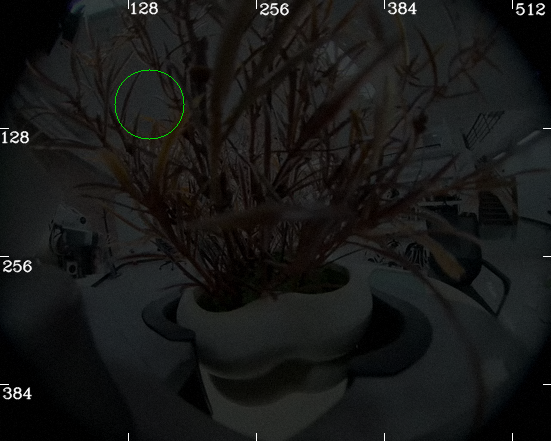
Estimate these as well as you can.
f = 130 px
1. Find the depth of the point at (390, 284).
Approximately 0.383 m
